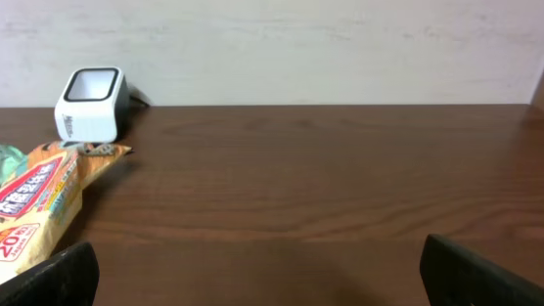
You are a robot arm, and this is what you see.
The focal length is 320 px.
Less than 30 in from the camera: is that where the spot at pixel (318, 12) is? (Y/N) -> Y
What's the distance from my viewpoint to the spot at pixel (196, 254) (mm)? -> 298 mm
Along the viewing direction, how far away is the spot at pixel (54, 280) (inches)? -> 2.8 in
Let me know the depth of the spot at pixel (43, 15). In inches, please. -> 19.9 in
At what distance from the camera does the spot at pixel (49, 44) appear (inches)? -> 20.8 in
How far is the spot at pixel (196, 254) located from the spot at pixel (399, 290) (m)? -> 0.182 m
